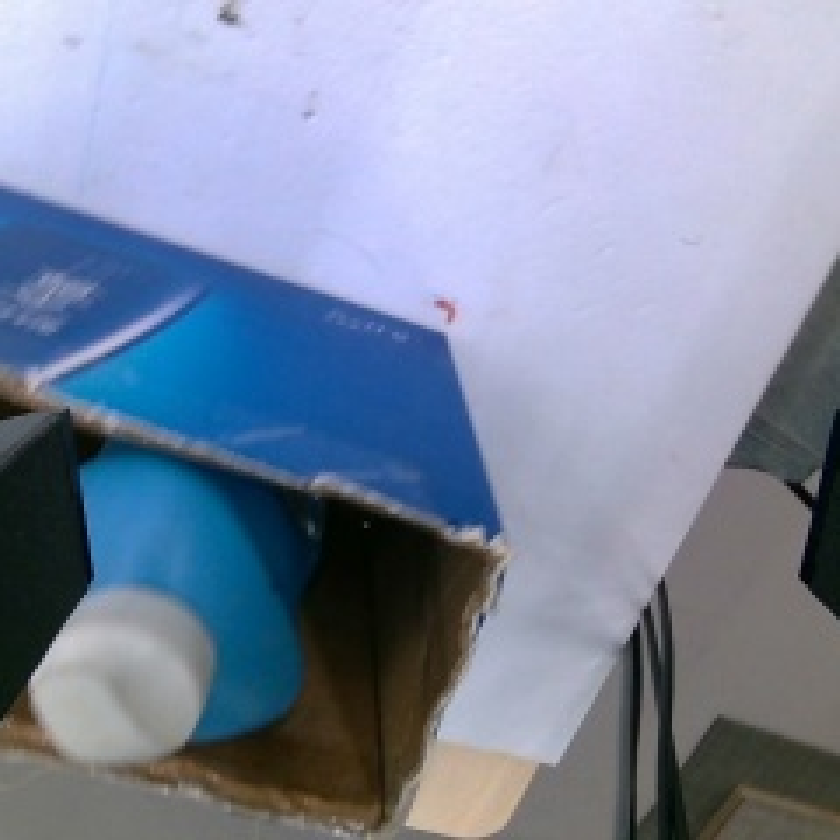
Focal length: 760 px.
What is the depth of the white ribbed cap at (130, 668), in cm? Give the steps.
Actual span: about 3.5 cm
Edge pixels: (85, 760), (166, 597)
Span in the image = sqrt((166 - 85)^2 + (760 - 597)^2) = 182 px
Depth = focal length * actual span / span in the image = 760 * 3.5 / 182 = 14.6 cm
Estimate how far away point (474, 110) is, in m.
0.285
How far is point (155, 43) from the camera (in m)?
0.274
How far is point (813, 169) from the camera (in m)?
0.296
